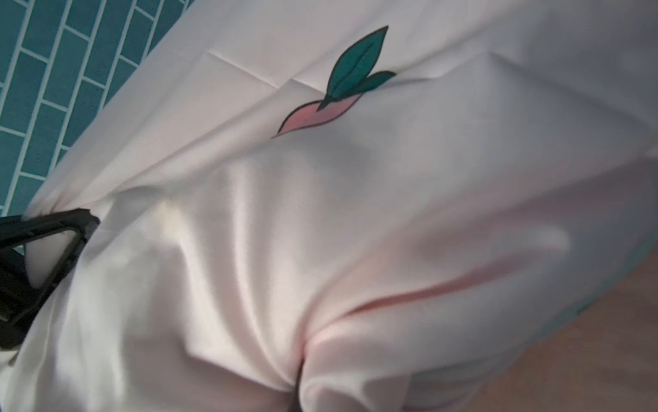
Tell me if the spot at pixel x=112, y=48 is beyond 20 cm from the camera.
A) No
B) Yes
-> B
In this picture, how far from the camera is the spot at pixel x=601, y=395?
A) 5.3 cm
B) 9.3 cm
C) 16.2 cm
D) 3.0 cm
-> C
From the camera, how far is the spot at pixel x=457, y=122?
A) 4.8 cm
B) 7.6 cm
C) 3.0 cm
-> B
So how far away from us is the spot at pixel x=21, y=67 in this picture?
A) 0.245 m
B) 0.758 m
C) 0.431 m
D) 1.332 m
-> C
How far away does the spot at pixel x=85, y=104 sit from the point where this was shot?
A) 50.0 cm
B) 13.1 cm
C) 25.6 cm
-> A
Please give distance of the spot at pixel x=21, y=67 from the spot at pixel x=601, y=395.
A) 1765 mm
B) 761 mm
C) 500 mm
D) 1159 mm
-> B
